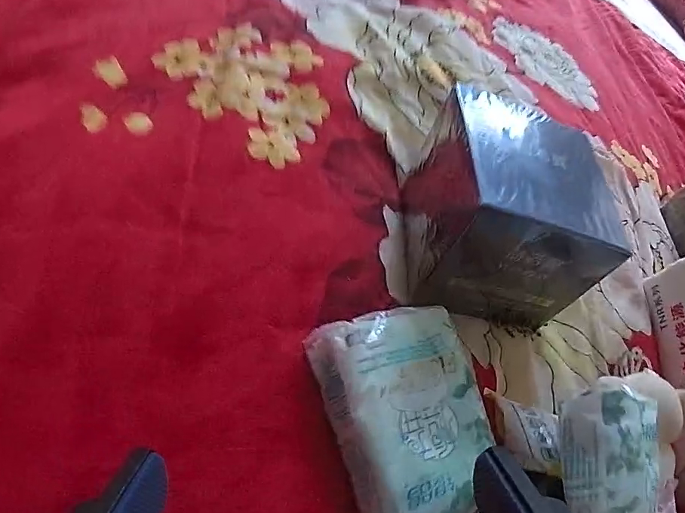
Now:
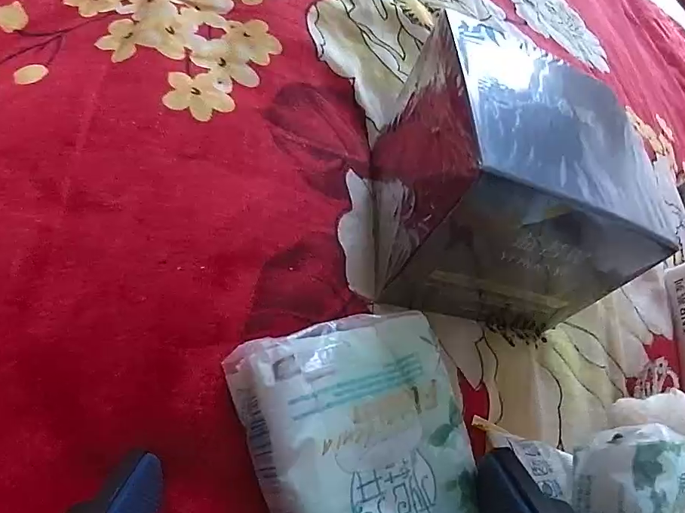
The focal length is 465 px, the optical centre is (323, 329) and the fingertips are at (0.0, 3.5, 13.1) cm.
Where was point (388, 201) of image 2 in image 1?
[415, 228]
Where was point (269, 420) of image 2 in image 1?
[343, 373]
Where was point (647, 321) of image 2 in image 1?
[626, 319]
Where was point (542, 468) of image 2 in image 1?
[537, 424]
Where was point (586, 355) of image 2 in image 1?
[573, 345]
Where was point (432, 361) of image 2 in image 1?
[452, 340]
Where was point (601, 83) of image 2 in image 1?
[580, 129]
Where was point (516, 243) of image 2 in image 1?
[514, 258]
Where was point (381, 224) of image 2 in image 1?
[410, 246]
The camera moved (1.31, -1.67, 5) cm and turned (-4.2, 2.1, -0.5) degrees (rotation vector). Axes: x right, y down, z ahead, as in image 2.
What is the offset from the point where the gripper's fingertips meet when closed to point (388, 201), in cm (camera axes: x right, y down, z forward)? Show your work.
Same point in image 1: (415, 228)
Lens distortion: too large to triangulate
Estimated depth ~ 14.8 cm
Right of the camera = (x - centre x) * depth / focal length = (388 - 323) * 14.8 / 465 = 2.1 cm
Down from the camera = (y - centre y) * depth / focal length = (201 - 329) * 14.8 / 465 = -4.1 cm
From the fingertips = (right, down, depth) - fingertips = (2.1, -4.1, 14.8) - (0.0, 3.5, 13.1) = (2.1, -7.6, 1.7) cm
Between the fingers? no
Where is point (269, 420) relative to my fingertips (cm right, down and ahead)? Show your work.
Same point in image 1: (343, 373)
Lens distortion: small
Without the rotation = (343, 373) rotated by (4.2, -2.1, 0.5) degrees = (326, 339)
Parallax in y = 339 - 420 = -81 px
Pixels from centre = 339 - 329 = 10 px
Depth = (focal length * move down - pixels from centre * move ahead) / parallax = (465 * (-1.67) - 10 * 5) / (-81) = (-776.55 - 50) / (-81) = -826.55 / (-81) = 10.2 cm
Right of the camera = (x - centre x) * depth / focal length = (269 - 323) * 10.2 / 465 = -1.2 cm
Down from the camera = (y - centre y) * depth / focal length = (420 - 329) * 10.2 / 465 = 2.0 cm
From the fingertips = (right, down, depth) - fingertips = (-1.2, 2.0, 10.2) - (0.0, 3.5, 13.1) = (-1.2, -1.5, -2.9) cm
Between the fingers? no
